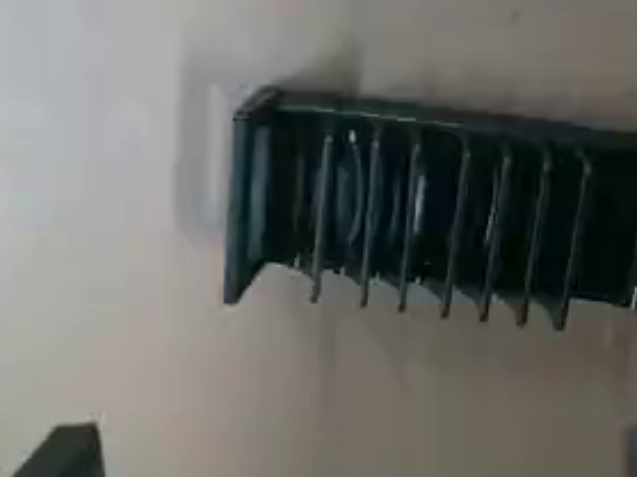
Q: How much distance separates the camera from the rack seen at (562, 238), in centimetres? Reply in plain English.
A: Along the camera's viewing axis, the rack seen at (562, 238) is 55.2 centimetres out.
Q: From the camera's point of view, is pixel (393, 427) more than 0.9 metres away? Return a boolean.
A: False
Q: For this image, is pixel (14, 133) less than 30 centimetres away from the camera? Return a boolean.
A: False
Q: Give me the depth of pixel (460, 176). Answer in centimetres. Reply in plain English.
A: Pixel (460, 176) lies at roughly 54.7 centimetres from the camera.
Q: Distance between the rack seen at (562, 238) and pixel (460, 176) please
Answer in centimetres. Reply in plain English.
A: The Euclidean distance from the rack seen at (562, 238) to pixel (460, 176) measures 7.7 centimetres.
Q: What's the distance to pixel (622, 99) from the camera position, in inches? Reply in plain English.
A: Pixel (622, 99) is at a depth of 21.4 inches.
